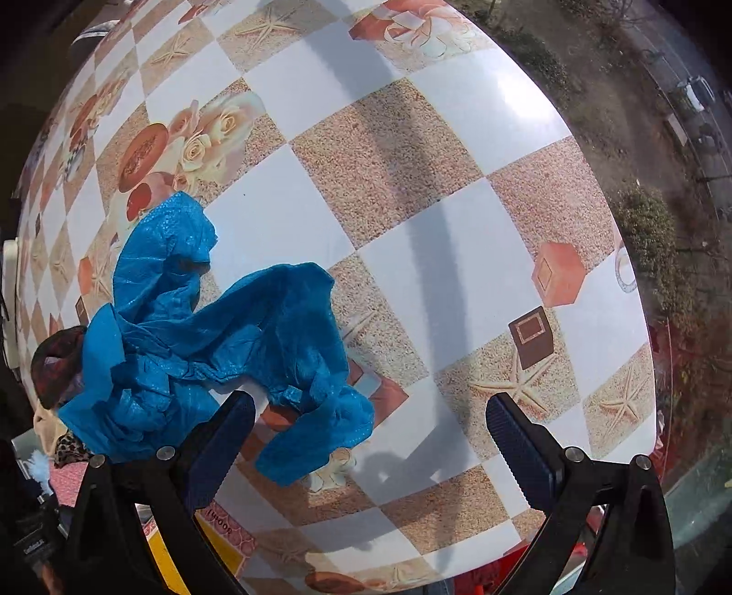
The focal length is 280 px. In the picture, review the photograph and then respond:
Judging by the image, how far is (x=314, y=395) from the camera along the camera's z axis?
117mm

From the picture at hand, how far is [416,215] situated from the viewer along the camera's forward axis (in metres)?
0.114

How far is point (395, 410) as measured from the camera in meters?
0.129

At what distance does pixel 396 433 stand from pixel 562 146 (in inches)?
6.66

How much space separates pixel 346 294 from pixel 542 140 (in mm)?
124

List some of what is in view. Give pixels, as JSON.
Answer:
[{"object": "big window", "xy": [676, 137]}]

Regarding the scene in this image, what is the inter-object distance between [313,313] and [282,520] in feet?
0.505

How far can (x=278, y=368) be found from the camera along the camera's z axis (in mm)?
125

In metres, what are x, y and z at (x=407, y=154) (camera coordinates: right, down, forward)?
(0.017, -0.070, 0.109)

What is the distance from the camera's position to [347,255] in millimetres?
119

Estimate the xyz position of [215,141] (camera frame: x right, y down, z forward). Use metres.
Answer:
(-0.082, -0.091, 0.114)

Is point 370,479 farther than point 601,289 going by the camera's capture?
Yes

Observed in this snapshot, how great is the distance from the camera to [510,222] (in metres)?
0.109

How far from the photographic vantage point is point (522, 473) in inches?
2.87

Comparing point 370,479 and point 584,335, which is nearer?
point 584,335

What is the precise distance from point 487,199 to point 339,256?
0.070 metres

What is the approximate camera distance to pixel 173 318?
0.372 feet
